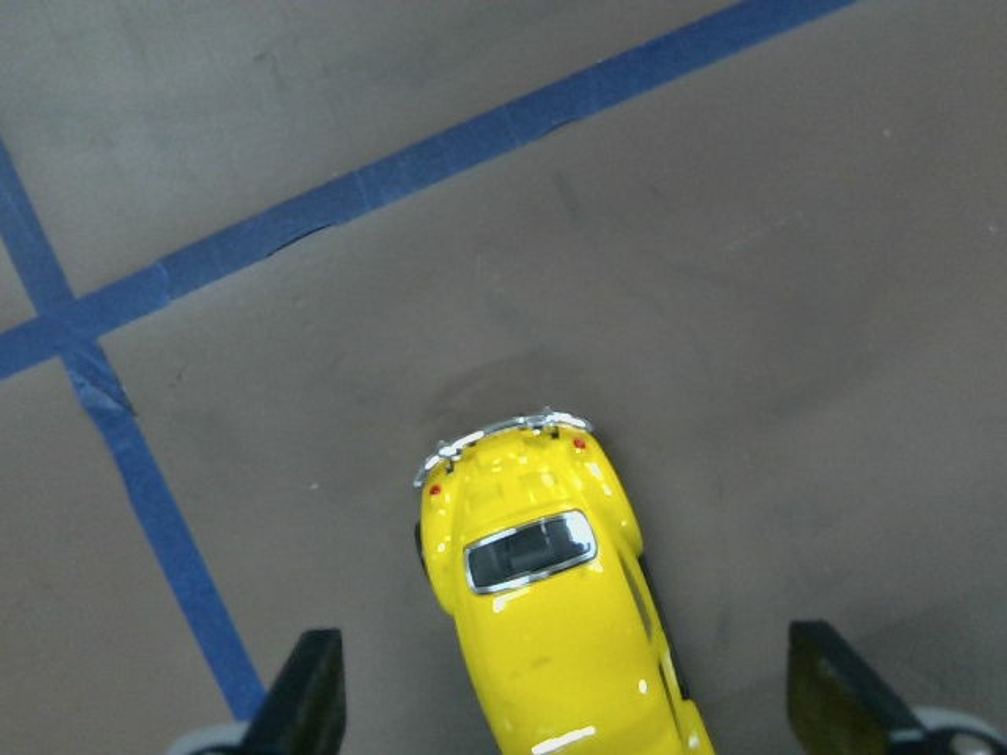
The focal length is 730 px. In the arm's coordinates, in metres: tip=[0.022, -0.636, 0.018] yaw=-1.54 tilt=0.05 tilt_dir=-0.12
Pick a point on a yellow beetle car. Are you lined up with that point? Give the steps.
Yellow beetle car: pixel (529, 543)
Going straight down, the gripper lands at: (562, 645)
Gap right in the picture ~ -0.007 m
Gap up in the picture ~ 0.026 m
Picture right, in the arm's axes = (cos(yaw), sin(yaw)) = (cos(-1.54), sin(-1.54)) = (0.031, -1.000)
Picture up, in the arm's axes = (-sin(yaw), cos(yaw)) = (1.000, 0.031)
Move = gap right * picture right + gap up * picture up = -0.007 * (0.031, -1.000) + 0.026 * (1.000, 0.031) = (0.026, 0.008) m
Goal = tip + move = (0.022, -0.636) + (0.026, 0.008) = (0.048, -0.628) m
Length of the move = sqrt(0.026**2 + 0.008**2) = 0.027 m
Lined up (within 0.02 m)? 0.027 >= 0.02, so no
